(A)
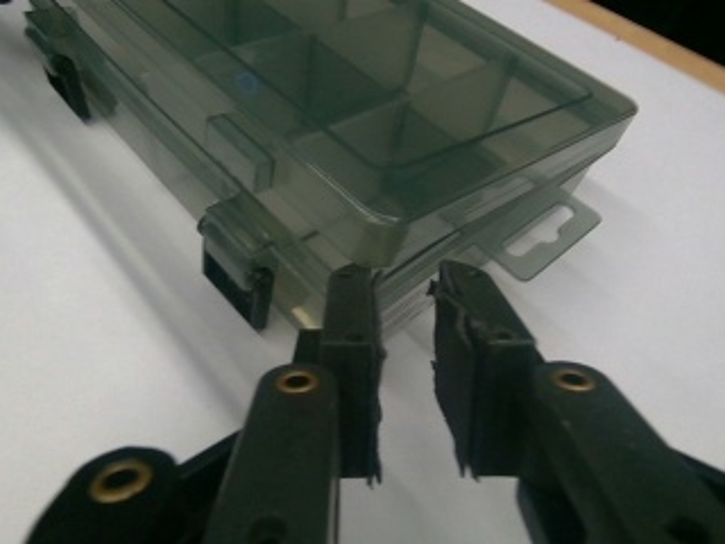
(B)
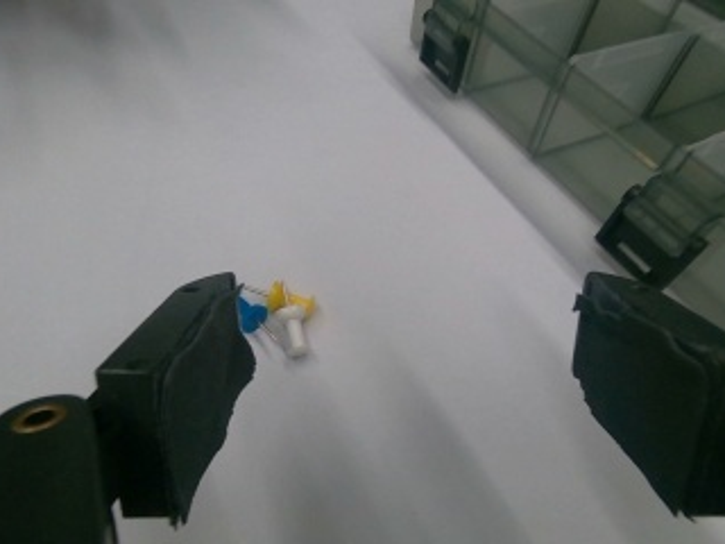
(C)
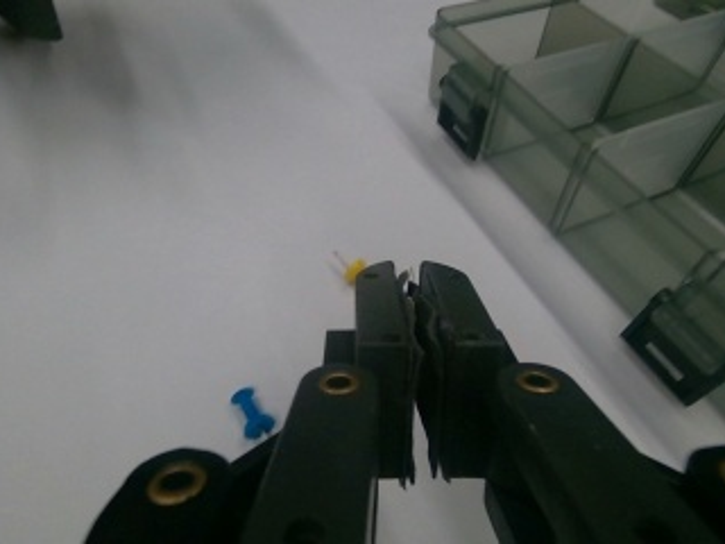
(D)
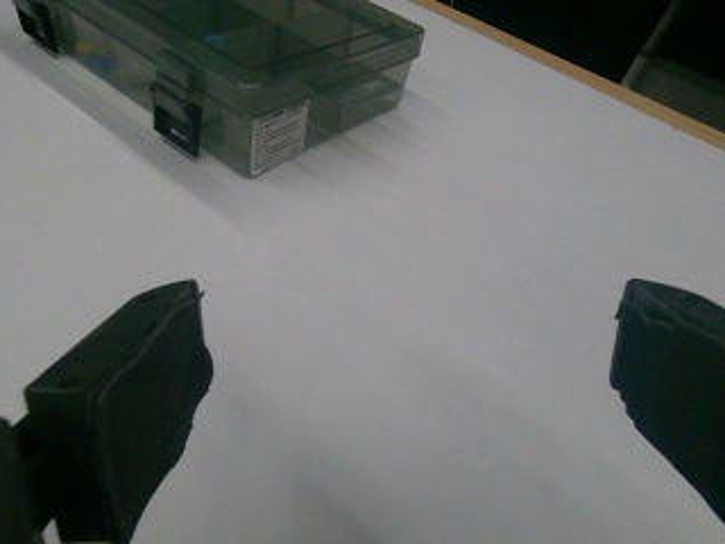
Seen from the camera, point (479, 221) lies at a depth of 24 cm.
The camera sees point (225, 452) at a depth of 14 cm.
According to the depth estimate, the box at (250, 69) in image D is 20 cm from the camera.
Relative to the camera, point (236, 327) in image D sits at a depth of 17 cm.
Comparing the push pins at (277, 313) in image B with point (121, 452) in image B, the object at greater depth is the push pins at (277, 313) in image B.
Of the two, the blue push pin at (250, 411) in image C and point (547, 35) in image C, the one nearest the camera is the blue push pin at (250, 411) in image C.
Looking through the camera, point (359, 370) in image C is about 7 cm away.
